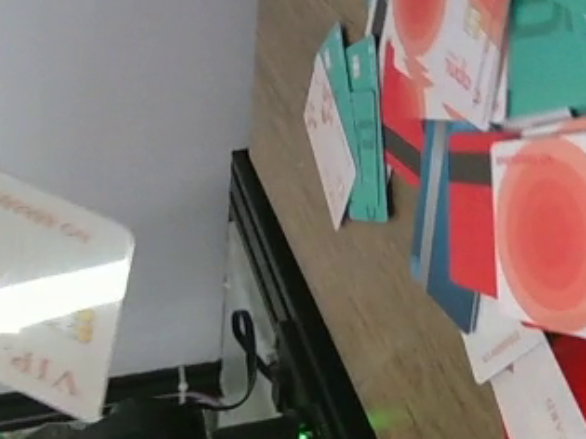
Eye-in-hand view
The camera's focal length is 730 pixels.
depth of the spot at pixel <211, 6>
[inches] Round it. Digits only.
23
Q: distance between the spot at pixel <15, 97> and the spot at pixel <551, 90> in inches? Round it. Digits only.
20
How far into the scene is the spot at pixel <551, 90>, counting from the camera in inches? Round it. Digits only.
8
Compute the depth of the spot at pixel <452, 177> in camera coordinates. [inches] Round it. Digits only.
10
Say the depth of the spot at pixel <419, 190>. [inches] Round it. Digits only.
11
